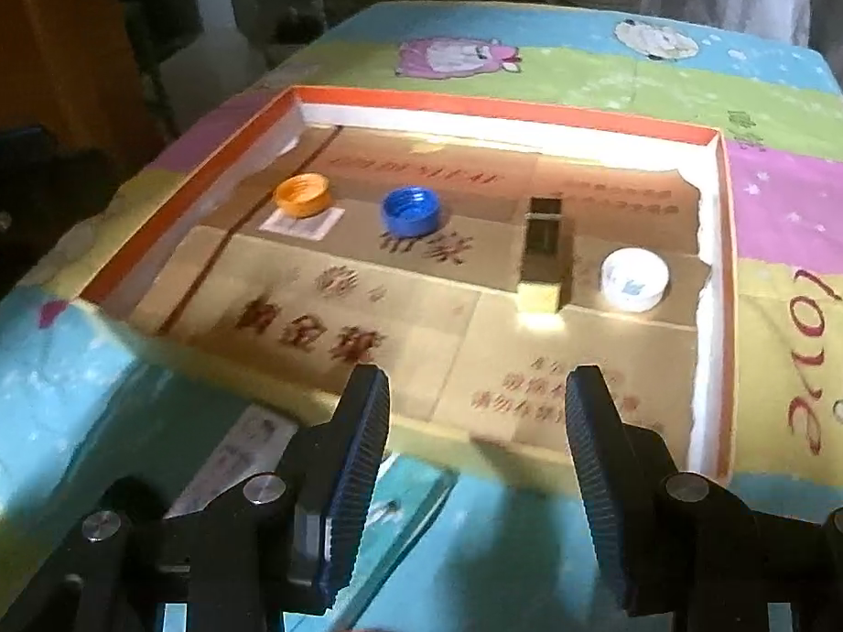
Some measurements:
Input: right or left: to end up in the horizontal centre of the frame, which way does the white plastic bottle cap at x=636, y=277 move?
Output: Left
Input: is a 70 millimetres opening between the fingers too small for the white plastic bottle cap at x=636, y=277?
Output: Nope
